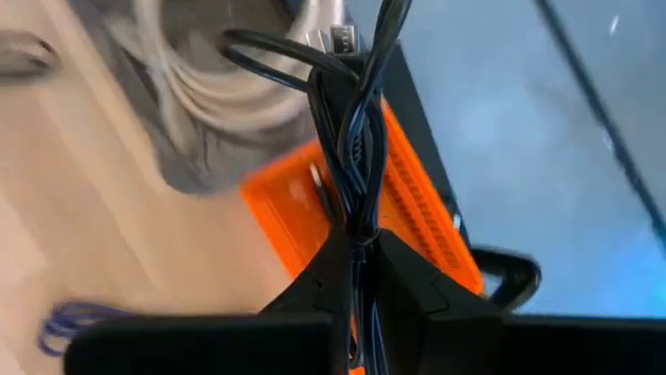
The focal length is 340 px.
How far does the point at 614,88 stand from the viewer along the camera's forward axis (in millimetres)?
1446

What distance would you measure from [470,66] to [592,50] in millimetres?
595

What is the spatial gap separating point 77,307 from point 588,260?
168.1cm

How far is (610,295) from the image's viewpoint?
4.618 ft

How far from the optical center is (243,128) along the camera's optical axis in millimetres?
233

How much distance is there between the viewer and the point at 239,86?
229 millimetres

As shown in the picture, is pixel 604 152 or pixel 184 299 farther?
pixel 604 152

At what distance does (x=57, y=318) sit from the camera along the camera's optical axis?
0.235m

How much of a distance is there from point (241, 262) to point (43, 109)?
0.176 m

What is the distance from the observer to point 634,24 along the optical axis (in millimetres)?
1483

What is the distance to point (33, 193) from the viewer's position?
0.770 feet

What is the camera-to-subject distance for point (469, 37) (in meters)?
1.292

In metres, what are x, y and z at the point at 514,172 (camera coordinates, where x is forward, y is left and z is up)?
(1.317, -0.695, 0.059)

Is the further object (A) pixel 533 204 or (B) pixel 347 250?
(A) pixel 533 204

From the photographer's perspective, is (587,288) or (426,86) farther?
(587,288)

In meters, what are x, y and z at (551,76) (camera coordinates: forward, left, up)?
(1.372, -0.877, 0.445)

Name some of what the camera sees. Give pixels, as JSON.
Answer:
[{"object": "black cable", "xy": [354, 124]}]

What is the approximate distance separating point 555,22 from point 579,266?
38.97 inches
